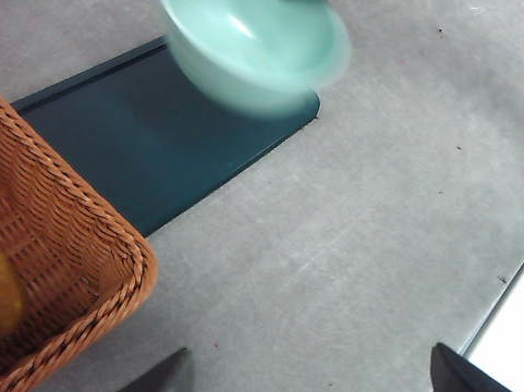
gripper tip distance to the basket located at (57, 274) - 298 millimetres.
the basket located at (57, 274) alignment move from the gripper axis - 185 millimetres to the left; 76 millimetres down.
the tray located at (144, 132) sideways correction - 153 millimetres to the left.
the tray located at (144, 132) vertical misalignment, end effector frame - 7 millimetres up.
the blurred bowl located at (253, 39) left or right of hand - Left.
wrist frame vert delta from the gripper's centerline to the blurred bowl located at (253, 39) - 84 millimetres up.
